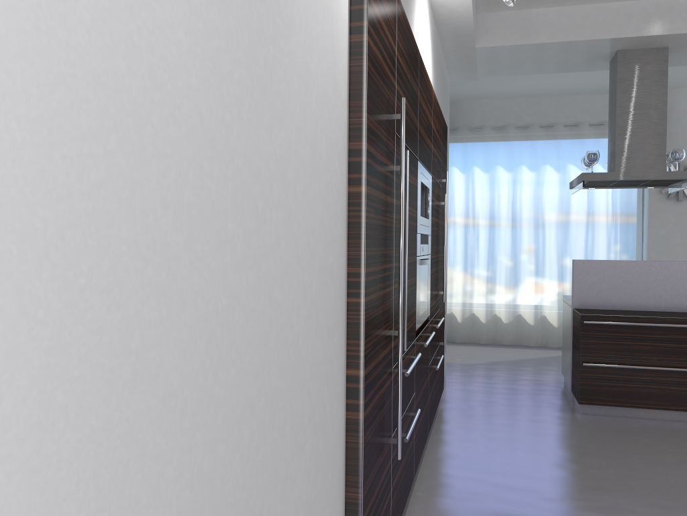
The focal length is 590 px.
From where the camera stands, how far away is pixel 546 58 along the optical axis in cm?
566

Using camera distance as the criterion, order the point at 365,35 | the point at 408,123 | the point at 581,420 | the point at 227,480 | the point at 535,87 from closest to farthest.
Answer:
the point at 227,480
the point at 365,35
the point at 408,123
the point at 581,420
the point at 535,87

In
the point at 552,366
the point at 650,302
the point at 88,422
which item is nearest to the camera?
the point at 88,422

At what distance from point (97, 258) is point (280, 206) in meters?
0.65

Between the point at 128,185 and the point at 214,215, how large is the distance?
25cm

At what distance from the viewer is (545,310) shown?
27.4ft

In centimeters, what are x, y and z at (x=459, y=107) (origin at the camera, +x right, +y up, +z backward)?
(168, 218, -863)

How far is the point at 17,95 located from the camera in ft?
1.96

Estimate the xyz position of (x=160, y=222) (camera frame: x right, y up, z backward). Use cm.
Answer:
(-26, 5, -85)

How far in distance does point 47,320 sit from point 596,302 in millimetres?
5454

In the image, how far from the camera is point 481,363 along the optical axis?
715cm

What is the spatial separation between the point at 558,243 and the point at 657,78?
3.24 meters

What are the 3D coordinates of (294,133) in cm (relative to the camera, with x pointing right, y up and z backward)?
(-12, 30, -143)

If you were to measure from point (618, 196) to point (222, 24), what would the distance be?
26.6 ft

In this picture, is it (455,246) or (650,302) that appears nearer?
(650,302)

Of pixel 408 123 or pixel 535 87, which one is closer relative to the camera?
pixel 408 123

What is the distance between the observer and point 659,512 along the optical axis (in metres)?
3.20

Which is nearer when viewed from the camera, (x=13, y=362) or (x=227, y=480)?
(x=13, y=362)

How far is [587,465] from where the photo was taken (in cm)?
388

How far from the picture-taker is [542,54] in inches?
217

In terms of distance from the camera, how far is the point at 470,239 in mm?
8553

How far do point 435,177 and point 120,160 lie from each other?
148 inches

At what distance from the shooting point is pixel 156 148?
84 centimetres
